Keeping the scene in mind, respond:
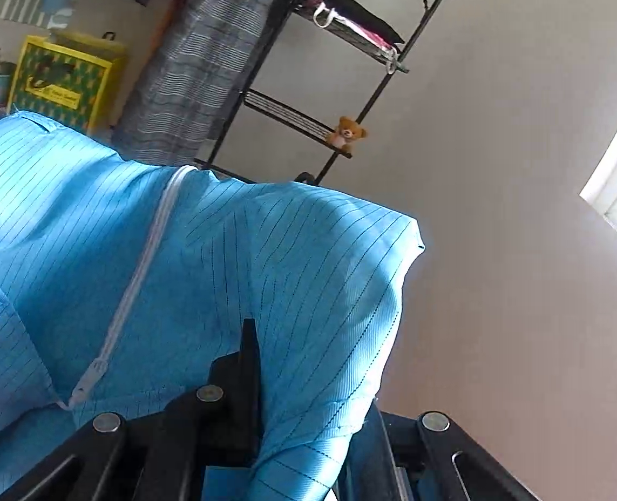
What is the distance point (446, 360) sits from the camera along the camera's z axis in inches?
33.55

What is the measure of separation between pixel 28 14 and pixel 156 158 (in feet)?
2.181

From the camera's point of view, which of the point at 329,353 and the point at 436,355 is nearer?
the point at 329,353

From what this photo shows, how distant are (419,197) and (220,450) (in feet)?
4.026

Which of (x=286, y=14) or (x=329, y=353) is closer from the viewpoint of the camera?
(x=329, y=353)

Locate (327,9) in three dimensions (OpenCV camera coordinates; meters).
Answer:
(0.069, -0.602, 0.683)

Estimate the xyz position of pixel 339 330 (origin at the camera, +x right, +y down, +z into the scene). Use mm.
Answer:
(8, 21, 85)

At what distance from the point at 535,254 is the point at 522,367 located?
0.931 ft

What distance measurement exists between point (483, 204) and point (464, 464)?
3.337 ft

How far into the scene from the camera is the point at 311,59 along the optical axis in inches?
46.22

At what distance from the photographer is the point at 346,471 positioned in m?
0.065

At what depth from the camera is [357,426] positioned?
0.239 feet

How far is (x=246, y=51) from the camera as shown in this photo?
70.9cm

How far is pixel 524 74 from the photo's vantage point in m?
0.857

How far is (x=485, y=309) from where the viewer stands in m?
0.808

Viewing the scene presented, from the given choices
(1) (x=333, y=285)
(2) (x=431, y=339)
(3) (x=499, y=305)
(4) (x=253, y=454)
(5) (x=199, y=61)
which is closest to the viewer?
(4) (x=253, y=454)

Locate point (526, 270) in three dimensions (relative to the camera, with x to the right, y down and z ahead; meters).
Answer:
(0.571, 0.056, 0.735)

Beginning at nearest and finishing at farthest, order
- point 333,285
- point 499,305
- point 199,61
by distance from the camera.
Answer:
point 333,285 → point 199,61 → point 499,305

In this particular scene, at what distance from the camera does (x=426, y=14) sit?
812 millimetres

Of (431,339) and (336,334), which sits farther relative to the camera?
(431,339)

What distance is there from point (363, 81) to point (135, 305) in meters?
1.361

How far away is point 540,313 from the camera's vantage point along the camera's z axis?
0.658 metres

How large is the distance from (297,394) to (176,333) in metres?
0.089
